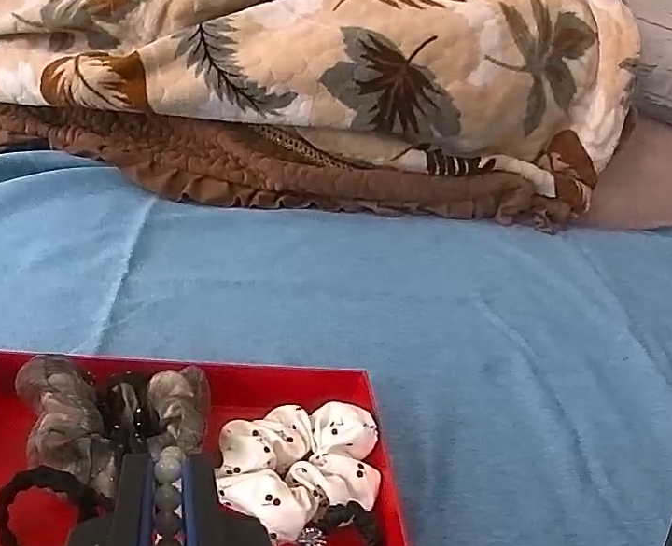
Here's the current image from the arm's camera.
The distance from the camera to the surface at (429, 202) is 0.619m.
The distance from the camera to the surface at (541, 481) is 0.343m.
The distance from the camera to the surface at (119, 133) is 0.594m.
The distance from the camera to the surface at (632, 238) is 0.679m.
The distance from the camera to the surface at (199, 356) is 0.383m.
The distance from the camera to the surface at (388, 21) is 0.532m.
